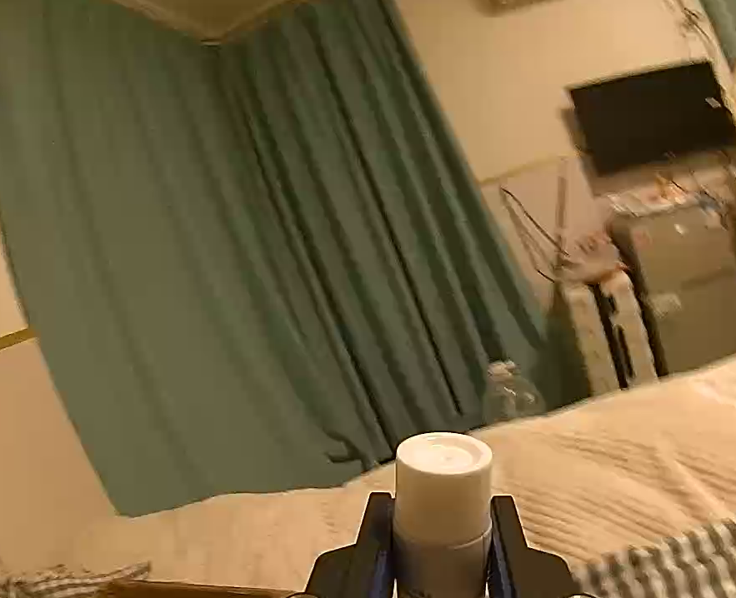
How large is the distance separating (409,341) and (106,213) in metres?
1.538

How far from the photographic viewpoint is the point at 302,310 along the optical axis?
2415 millimetres

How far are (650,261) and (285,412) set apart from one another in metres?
1.499

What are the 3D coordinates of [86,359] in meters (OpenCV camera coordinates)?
(-0.695, 0.121, 1.124)

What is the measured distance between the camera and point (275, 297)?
2.133 metres

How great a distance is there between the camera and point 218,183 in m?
2.093

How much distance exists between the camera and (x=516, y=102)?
2.149 m

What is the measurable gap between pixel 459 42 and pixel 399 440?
6.488 ft

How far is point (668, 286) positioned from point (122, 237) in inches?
74.45

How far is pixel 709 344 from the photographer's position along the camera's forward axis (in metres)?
1.700

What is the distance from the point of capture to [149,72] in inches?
71.77

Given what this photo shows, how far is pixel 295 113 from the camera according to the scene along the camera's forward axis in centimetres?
245.2

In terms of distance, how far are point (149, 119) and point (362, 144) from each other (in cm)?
102.1

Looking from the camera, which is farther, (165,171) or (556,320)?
(556,320)

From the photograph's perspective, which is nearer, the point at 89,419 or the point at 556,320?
the point at 89,419

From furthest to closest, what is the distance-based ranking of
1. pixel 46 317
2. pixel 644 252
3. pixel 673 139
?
pixel 673 139
pixel 644 252
pixel 46 317

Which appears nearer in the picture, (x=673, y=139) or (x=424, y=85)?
(x=673, y=139)

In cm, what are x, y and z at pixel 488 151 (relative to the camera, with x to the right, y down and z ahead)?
(52.4, -67.9, 222.1)

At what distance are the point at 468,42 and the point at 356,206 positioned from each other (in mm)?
957

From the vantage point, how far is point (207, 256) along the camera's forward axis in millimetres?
1834

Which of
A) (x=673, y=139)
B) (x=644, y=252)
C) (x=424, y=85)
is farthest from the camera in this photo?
(x=424, y=85)

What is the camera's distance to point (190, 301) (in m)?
1.641

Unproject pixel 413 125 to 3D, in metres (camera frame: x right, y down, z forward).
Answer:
(0.192, -0.810, 2.294)
